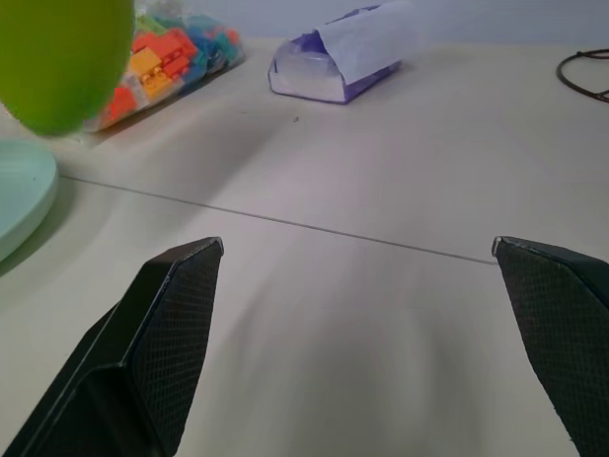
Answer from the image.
For this image, determine the depth of the spot at (15, 234). 22.6 cm.
How far is the spot at (548, 311) located from the spot at (15, 234)? 26.6 cm.
The spot at (177, 84) closer than 30 cm to the lens? No.
how much further back is the spot at (290, 317) compared to the spot at (548, 311) 10.9 cm.
